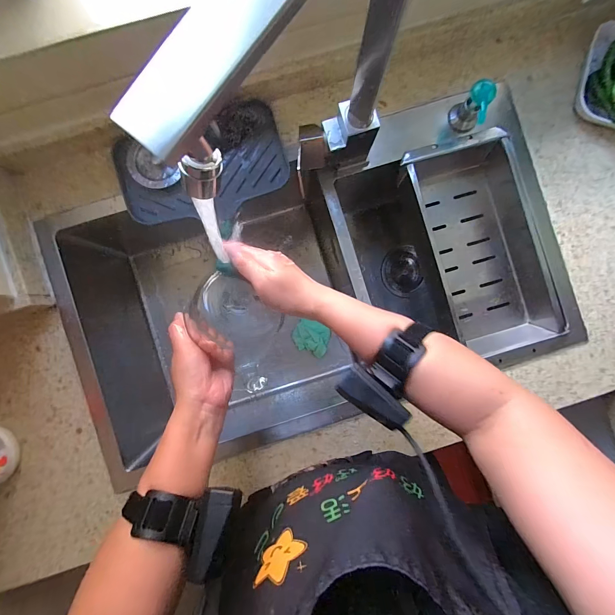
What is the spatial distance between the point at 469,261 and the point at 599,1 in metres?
0.42

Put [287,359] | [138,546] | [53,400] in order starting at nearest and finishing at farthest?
[138,546]
[53,400]
[287,359]

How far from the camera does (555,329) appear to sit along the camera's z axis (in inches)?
18.29

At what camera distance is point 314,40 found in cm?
39.5

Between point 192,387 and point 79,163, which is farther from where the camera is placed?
point 79,163

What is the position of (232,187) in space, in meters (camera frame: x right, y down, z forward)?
(-0.112, -0.179, 0.452)

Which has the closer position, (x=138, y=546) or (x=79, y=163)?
(x=138, y=546)

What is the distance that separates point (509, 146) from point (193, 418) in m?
0.59

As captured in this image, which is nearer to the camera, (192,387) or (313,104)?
(192,387)

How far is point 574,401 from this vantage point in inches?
18.42

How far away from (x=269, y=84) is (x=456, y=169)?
335 millimetres

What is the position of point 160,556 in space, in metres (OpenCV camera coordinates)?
(-0.125, 0.212, 0.257)

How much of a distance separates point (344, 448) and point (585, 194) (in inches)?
21.55

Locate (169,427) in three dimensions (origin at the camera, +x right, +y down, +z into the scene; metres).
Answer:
(-0.143, 0.124, 0.313)

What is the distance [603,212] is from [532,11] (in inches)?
12.66

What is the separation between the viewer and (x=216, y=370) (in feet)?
1.18

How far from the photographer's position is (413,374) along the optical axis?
0.28m

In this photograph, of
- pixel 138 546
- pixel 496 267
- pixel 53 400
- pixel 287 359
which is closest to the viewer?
pixel 138 546

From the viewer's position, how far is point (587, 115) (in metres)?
0.47

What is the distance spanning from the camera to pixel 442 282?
453 millimetres

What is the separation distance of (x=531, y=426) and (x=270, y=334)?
0.49 metres

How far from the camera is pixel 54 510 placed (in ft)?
1.46

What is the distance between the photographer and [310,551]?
240 millimetres
